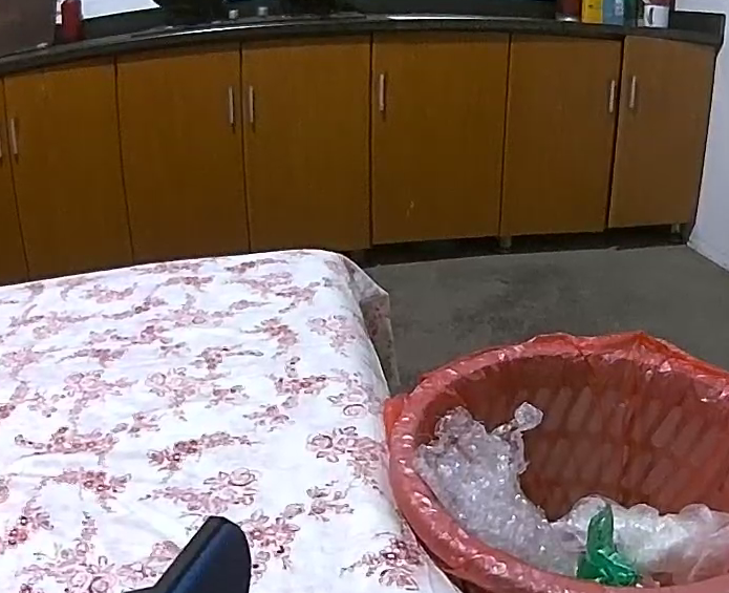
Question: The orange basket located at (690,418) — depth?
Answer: 0.46 m

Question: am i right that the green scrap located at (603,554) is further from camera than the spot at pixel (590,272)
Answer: no

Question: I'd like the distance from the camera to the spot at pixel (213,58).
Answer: 1.76 m

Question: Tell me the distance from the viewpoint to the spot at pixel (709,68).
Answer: 1.90 m

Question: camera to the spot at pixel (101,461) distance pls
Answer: 0.41 m

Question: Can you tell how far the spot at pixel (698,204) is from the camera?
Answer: 2.11 m

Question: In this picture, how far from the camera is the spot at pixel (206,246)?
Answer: 1.98 m

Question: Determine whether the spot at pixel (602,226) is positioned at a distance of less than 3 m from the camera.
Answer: yes

